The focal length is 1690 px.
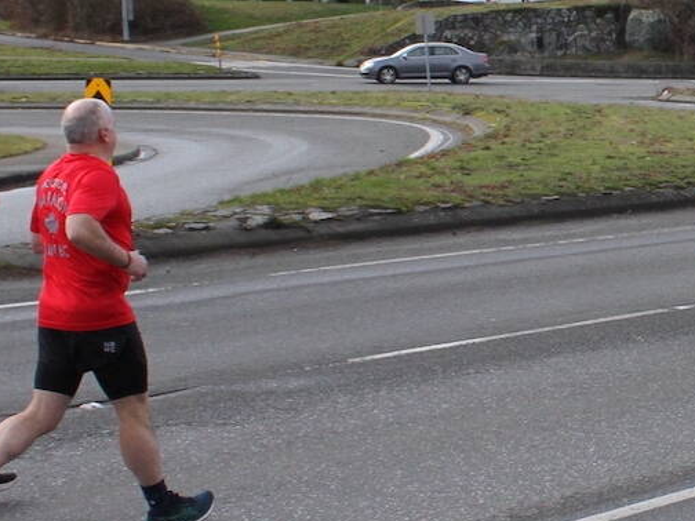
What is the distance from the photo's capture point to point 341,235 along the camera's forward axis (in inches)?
691

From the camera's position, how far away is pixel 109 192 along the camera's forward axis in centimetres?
652

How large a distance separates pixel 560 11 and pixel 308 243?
57.5 meters

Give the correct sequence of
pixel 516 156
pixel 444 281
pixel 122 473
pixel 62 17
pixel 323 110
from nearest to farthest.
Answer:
pixel 122 473, pixel 444 281, pixel 516 156, pixel 323 110, pixel 62 17

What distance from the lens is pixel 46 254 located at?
670 centimetres

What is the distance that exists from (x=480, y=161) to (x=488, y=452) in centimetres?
1522

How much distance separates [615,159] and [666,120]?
9.61m

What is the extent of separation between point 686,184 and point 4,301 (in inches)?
402

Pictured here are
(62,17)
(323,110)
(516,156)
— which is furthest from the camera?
(62,17)

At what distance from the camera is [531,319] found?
12.1 meters

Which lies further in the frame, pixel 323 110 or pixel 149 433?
pixel 323 110

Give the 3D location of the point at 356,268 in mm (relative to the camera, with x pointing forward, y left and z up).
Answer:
(15409, -84, -68)

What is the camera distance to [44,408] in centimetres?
676

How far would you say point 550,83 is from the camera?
55.7 metres

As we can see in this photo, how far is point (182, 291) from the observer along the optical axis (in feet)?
46.1

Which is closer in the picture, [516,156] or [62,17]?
[516,156]

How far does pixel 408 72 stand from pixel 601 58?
18.4m

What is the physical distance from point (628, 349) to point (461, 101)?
2872cm

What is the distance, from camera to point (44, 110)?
40.2 metres

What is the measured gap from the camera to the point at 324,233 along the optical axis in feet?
57.3

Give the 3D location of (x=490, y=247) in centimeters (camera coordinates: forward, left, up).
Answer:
(1691, -143, 13)

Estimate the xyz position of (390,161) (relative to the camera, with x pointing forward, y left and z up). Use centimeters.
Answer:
(2434, -62, 142)

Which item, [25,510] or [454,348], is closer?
[25,510]
